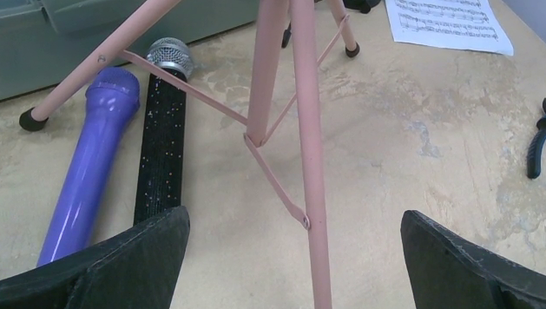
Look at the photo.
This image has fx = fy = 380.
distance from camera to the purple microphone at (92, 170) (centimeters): 35.1
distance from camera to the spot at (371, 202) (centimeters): 40.2
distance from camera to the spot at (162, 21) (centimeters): 42.4
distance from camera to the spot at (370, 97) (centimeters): 48.1
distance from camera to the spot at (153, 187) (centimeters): 34.5
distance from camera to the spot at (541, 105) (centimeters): 51.6
